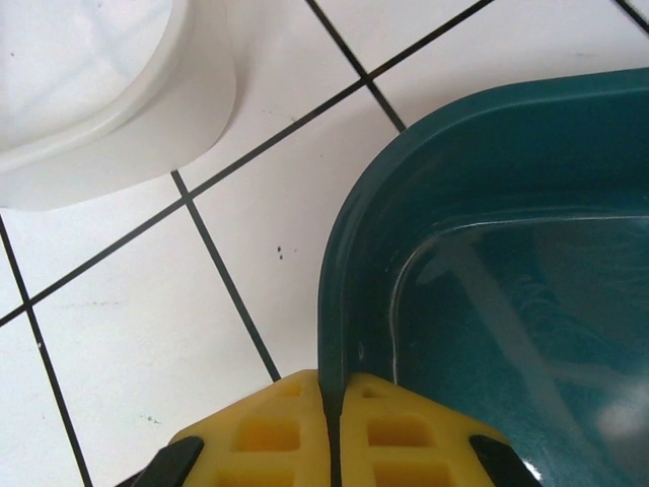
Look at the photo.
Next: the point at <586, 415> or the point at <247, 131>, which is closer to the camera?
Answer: point at <586, 415>
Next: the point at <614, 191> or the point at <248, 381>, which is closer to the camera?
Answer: point at <614, 191>
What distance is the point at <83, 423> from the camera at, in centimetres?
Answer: 18.2
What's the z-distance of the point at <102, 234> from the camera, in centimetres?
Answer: 19.7
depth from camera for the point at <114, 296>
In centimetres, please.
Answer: 18.9
